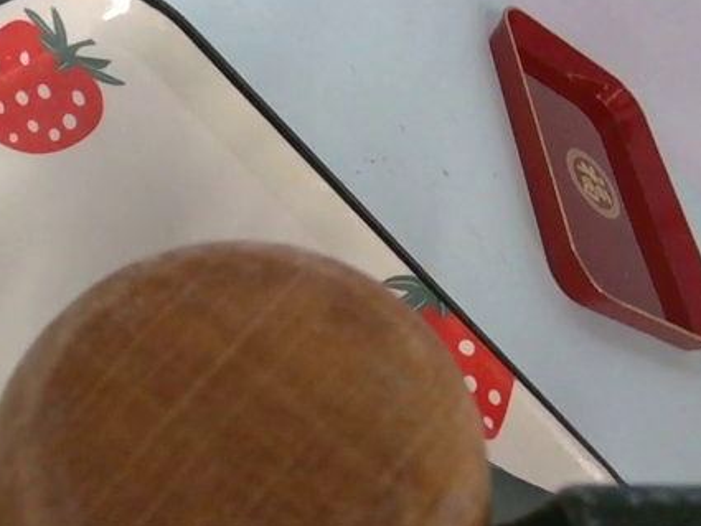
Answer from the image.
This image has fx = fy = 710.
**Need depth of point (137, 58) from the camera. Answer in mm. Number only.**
269

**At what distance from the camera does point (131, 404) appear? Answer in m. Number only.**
0.061

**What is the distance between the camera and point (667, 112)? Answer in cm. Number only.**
62.8

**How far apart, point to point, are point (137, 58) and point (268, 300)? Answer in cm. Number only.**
22.9

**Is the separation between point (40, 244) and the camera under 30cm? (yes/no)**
Yes

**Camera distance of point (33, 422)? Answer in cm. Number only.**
6.0

